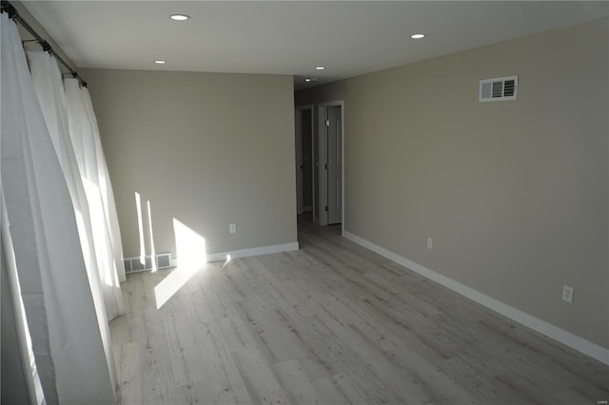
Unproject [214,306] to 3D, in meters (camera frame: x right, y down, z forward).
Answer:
(-0.87, 1.01, 3.94)

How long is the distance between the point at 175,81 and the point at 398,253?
3.43 m

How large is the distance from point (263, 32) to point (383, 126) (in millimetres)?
2580

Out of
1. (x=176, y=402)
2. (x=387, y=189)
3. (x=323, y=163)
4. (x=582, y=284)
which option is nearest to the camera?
(x=176, y=402)

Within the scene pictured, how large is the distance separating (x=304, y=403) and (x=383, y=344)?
926 mm

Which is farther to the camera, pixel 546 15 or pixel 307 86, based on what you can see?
pixel 307 86

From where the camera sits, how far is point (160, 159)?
4883 mm

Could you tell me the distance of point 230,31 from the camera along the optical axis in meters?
2.94

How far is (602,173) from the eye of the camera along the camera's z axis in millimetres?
2807

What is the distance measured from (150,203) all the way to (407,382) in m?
3.57

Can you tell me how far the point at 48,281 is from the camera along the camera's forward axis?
6.38 ft

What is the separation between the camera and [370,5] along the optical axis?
2400mm

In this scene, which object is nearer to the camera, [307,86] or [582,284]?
[582,284]

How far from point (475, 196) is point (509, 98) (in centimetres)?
94

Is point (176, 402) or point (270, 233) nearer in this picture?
point (176, 402)

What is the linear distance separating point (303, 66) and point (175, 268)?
2887mm

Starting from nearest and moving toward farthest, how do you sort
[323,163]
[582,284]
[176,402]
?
[176,402]
[582,284]
[323,163]

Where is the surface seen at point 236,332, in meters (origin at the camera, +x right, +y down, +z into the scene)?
(-0.57, 1.10, 3.43)

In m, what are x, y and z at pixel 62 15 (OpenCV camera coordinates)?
(-1.48, -1.14, 2.48)

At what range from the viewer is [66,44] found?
10.7 feet

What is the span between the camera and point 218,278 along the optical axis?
470 cm

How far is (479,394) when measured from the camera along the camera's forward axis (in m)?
2.57

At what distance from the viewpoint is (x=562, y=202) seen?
309 centimetres
